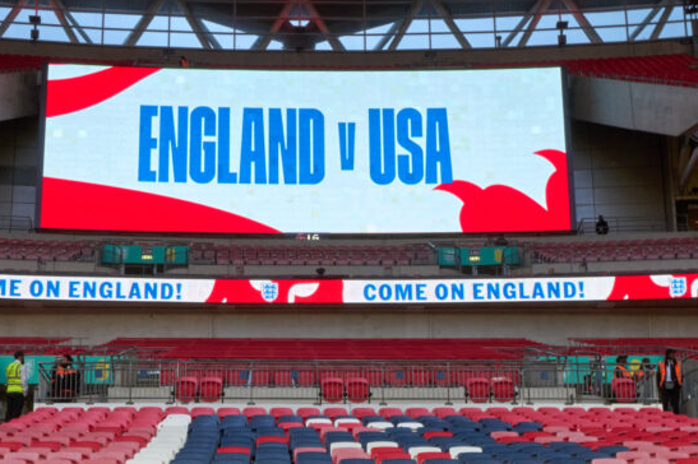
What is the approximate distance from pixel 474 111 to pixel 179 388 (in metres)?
15.9

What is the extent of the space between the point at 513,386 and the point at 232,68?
649 inches

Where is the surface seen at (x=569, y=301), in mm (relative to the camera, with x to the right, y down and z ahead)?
(6544, 2050, 27658)

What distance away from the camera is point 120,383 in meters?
20.6

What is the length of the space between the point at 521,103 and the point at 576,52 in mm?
5409

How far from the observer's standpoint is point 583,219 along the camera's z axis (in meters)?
35.3

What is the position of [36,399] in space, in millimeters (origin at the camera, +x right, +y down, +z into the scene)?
(-6721, 3599, 19732)

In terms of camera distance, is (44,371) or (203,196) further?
(203,196)

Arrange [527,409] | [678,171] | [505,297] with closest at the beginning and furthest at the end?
[527,409], [505,297], [678,171]

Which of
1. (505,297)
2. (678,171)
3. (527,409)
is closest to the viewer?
(527,409)

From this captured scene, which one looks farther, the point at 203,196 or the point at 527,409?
the point at 203,196

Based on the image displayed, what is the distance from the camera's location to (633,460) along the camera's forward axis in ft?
34.2

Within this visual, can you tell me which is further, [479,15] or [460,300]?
[479,15]

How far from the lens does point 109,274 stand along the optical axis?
28.2 metres

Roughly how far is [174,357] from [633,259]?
602 inches

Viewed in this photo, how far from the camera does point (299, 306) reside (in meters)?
31.0

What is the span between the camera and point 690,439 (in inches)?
489

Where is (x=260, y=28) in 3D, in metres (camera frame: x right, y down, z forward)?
(-3.44, -7.94, 35.48)

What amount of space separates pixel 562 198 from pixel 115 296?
1483 cm

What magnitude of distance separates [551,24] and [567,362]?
1866 centimetres

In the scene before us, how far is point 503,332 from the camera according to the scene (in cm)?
3092

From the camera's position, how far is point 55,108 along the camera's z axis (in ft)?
99.8

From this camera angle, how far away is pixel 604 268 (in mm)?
29846
